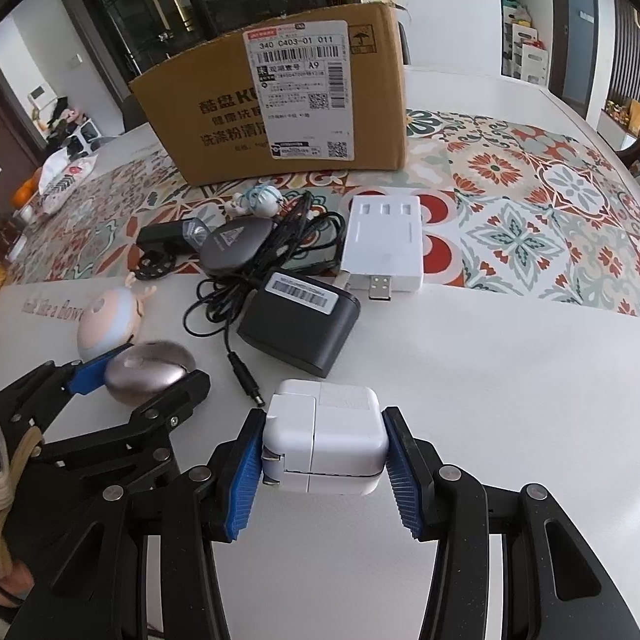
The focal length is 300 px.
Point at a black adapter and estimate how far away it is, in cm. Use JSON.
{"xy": [301, 321], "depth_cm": 14.9}
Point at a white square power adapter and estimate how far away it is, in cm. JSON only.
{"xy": [383, 247], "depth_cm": 17.5}
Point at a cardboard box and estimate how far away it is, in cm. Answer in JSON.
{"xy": [200, 103], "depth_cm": 18.5}
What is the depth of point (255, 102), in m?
0.184
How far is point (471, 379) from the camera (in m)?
0.147
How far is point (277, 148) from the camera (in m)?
0.229
